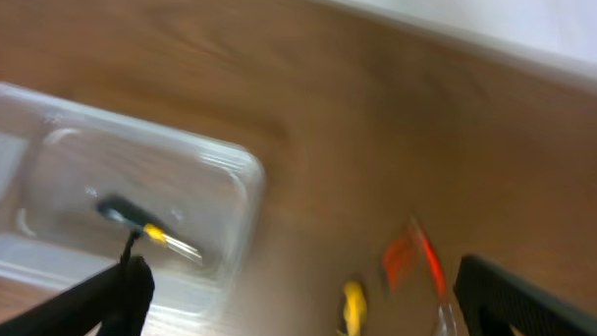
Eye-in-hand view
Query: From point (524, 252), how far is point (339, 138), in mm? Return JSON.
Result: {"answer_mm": 317}
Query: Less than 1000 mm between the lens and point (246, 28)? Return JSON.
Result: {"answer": true}
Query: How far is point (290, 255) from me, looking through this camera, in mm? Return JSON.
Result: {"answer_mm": 433}
